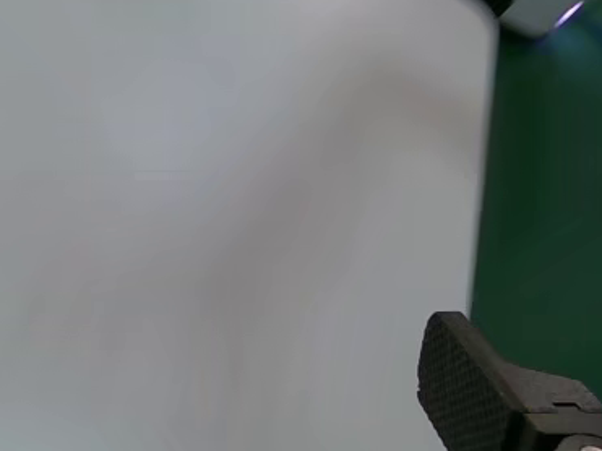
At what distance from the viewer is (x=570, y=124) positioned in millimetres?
2150

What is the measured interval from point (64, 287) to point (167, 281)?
8.3 centimetres

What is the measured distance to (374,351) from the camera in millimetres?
613

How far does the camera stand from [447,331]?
157mm

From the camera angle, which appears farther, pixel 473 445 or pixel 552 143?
pixel 552 143

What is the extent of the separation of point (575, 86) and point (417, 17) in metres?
1.514

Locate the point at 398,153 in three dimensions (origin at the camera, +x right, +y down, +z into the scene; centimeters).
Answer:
(9.3, -7.0, 75.1)

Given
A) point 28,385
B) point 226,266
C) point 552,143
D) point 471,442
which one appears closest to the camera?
point 471,442

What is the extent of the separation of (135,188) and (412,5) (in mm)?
491

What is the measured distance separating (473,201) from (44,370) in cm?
49.9

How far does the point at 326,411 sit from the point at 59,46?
1.195 ft

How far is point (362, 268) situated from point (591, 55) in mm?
2009

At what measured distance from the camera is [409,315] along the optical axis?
25.79 inches

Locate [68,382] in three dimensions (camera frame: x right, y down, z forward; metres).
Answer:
(-0.152, 0.103, 0.441)

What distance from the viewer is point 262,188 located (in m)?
0.623

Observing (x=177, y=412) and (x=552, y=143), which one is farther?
(x=552, y=143)

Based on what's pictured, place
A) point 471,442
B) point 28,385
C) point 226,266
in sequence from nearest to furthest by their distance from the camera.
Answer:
point 471,442 → point 28,385 → point 226,266

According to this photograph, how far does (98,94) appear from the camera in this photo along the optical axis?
0.566m

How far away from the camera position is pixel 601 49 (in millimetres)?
2466

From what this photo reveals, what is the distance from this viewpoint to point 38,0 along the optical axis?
1.887 feet

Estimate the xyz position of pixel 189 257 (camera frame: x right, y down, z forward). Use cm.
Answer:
(-8.7, 2.4, 54.5)

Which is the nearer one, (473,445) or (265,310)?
(473,445)

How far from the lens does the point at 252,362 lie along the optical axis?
53.4cm
